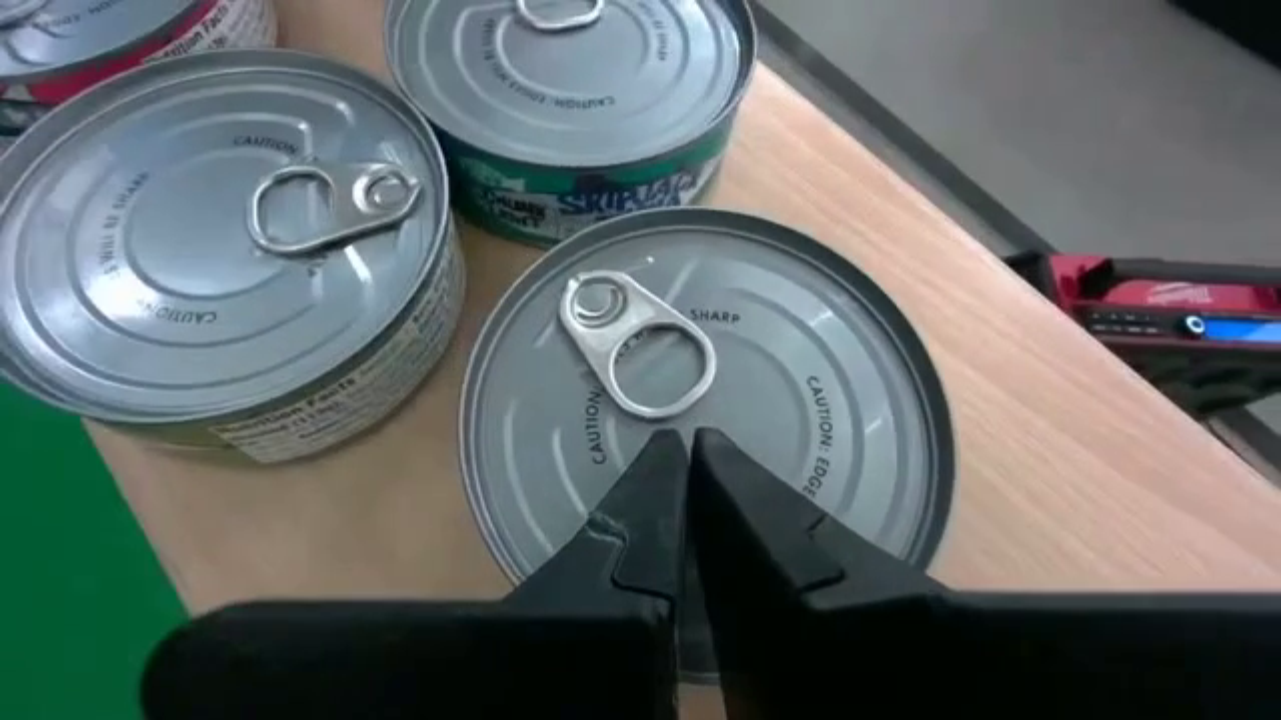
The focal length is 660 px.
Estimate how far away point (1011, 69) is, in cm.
162.8
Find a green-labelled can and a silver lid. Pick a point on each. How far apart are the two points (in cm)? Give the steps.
Green-labelled can: pixel (571, 101), depth ~ 14.0 cm
Silver lid: pixel (757, 365), depth ~ 12.1 cm
Offset in the image plane ~ 6.7 cm
Depth offset = 14.0 - 12.1 = 1.9 cm
Straight-line distance = sqrt(offset in the image plane**2 + depth offset**2) = sqrt(6.7**2 + 1.9**2) = 7.0 cm
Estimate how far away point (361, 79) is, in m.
0.136
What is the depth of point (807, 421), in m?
0.117
